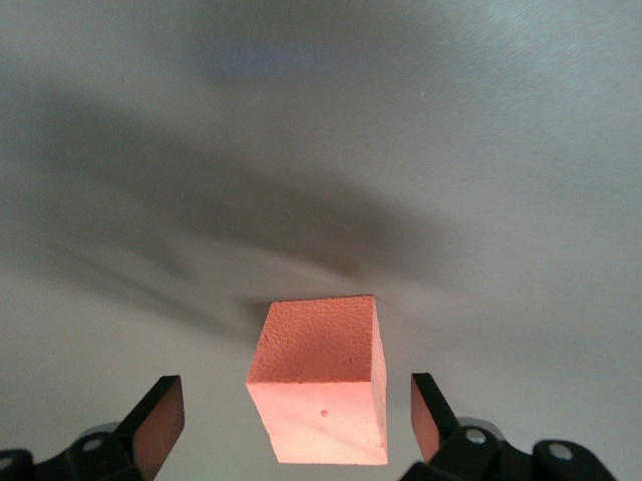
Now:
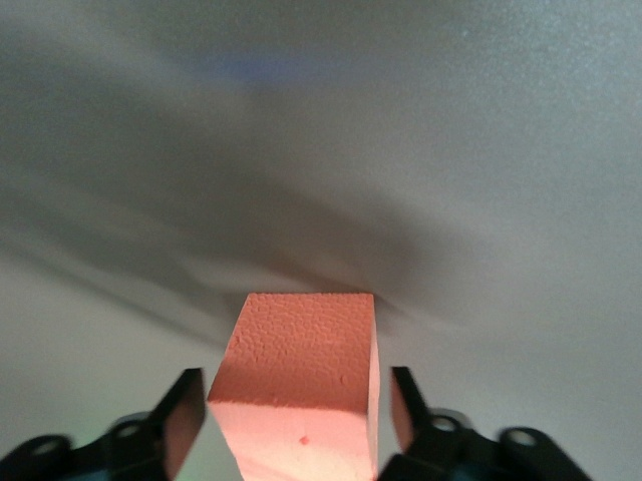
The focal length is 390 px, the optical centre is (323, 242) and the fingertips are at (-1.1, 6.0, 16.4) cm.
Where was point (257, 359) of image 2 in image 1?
[283, 350]
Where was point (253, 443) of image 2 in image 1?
[283, 418]
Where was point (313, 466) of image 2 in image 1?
[333, 436]
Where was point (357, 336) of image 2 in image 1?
[362, 328]
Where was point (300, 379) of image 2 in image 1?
[318, 362]
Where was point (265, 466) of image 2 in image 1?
[294, 439]
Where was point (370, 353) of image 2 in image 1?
[373, 340]
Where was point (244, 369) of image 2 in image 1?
[273, 358]
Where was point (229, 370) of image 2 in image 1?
[260, 359]
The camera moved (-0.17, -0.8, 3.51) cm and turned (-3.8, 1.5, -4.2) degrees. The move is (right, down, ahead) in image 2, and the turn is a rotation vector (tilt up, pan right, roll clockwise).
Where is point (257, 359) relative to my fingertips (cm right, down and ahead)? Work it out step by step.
Same point in image 1: (283, 350)
Lens distortion: small
Without the rotation = (283, 350) rotated by (3.8, -1.5, 4.2) degrees = (267, 319)
Parallax in y = 319 - 359 = -40 px
Pixels from centre = 319 - 242 = 77 px
Depth = (focal length · move down - pixels from centre · move ahead) / parallax = (390 · (-0.8) - 77 · 3.51) / (-40) = (-312 - 270.27) / (-40) = -582.27 / (-40) = 14.6 cm
Right of the camera = (x - centre x) · depth / focal length = (257 - 323) · 14.6 / 390 = -2.5 cm
Down from the camera = (y - centre y) · depth / focal length = (359 - 242) · 14.6 / 390 = 4.4 cm
From the fingertips = (right, down, depth) - fingertips = (-2.5, 4.4, 14.6) - (-1.1, 6.0, 16.4) = (-1.4, -1.6, -1.8) cm
Between the fingers? maybe
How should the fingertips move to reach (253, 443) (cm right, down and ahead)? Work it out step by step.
Same point in image 1: (283, 418)
Lens distortion: small
Without the rotation = (283, 418) rotated by (3.8, -1.5, 4.2) degrees = (262, 385)
Parallax in y = 385 - 443 = -58 px
Pixels from centre = 385 - 242 = 143 px
Depth = (focal length · move down - pixels from centre · move ahead) / parallax = (390 · (-0.8) - 143 · 3.51) / (-58) = (-312 - 501.93) / (-58) = -813.93 / (-58) = 14.0 cm
Right of the camera = (x - centre x) · depth / focal length = (253 - 323) · 14.0 / 390 = -2.5 cm
Down from the camera = (y - centre y) · depth / focal length = (443 - 242) · 14.0 / 390 = 7.2 cm
From the fingertips = (right, down, depth) - fingertips = (-2.5, 7.2, 14.0) - (-1.1, 6.0, 16.4) = (-1.4, 1.2, -2.4) cm
Between the fingers? maybe
